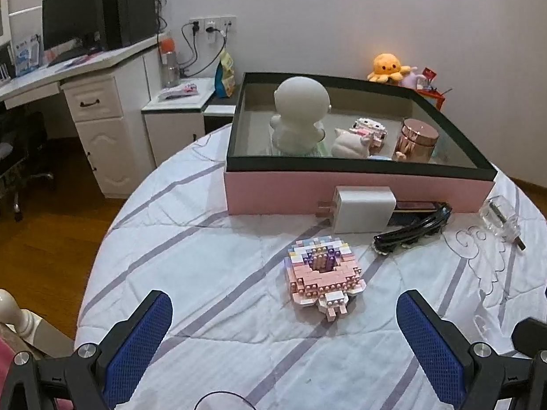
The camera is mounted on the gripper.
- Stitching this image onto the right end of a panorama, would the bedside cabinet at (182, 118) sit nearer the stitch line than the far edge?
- Yes
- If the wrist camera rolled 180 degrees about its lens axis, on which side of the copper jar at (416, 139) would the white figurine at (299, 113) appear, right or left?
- Right
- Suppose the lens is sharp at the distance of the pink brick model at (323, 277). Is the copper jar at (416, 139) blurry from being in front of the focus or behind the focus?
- Behind the focus
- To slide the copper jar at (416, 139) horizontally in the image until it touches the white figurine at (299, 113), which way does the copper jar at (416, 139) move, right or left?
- Left
